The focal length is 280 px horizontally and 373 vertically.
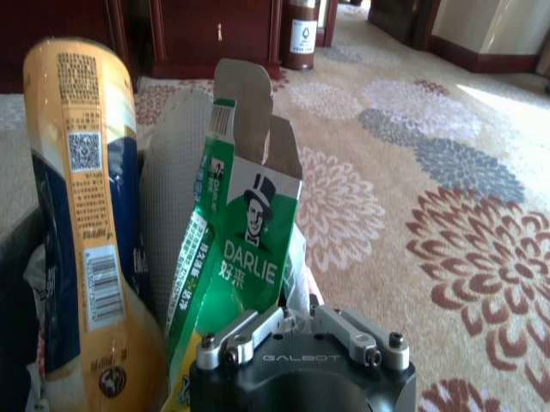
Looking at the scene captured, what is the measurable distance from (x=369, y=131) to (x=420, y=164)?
223mm

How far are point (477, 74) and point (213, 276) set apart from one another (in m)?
2.31

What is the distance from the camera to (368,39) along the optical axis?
2210mm

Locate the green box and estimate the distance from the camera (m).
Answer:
(231, 249), 0.161 m

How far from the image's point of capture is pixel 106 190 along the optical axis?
0.540ft

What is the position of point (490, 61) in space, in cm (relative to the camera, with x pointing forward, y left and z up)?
(190.3, -145.1, 77.2)

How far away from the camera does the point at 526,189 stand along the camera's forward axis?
944 mm

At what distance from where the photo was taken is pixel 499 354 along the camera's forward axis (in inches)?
21.13

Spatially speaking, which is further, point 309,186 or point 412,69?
point 412,69

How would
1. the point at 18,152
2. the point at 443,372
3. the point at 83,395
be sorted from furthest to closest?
the point at 18,152 → the point at 443,372 → the point at 83,395

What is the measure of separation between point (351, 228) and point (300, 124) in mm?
476

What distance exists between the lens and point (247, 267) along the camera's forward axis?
0.518ft

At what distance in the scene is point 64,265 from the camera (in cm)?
15.2

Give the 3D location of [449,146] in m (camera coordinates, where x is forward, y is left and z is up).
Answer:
(1.103, -0.680, 0.194)

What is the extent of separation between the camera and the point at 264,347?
5.01 inches

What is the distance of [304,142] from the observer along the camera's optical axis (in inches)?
39.33

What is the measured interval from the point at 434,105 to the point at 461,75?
0.61 m

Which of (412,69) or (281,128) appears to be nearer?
(281,128)
